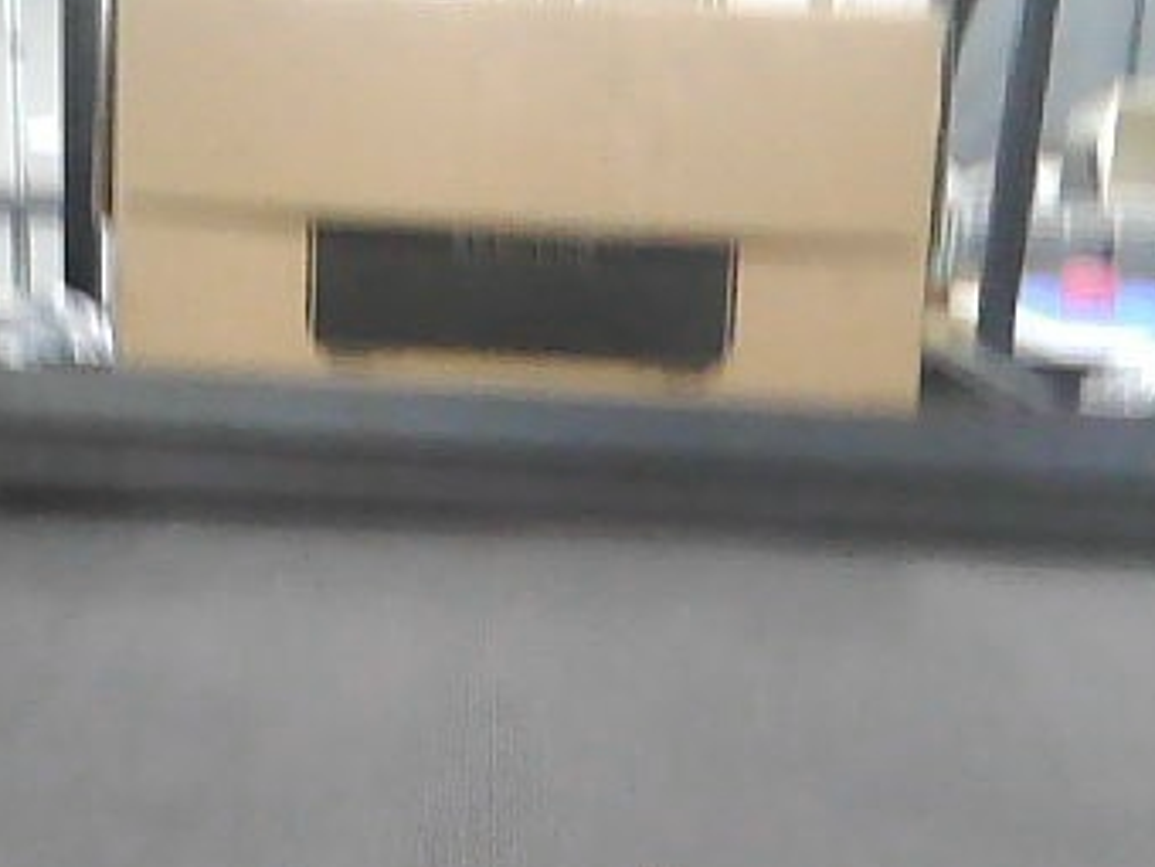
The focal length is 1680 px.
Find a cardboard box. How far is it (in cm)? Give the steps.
Pixel: (633, 198)
Edge pixels: (115, 170), (929, 212)
Apparent size = √((929 − 115)² + (212 − 170)²) = 815 px
True size ≈ 46.6 cm
Depth = focal length × true size / apparent size = 1680 × 46.6 / 815 = 96.1 cm
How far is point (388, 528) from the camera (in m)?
0.948
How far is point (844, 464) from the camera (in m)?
0.951
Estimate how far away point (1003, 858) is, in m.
0.572
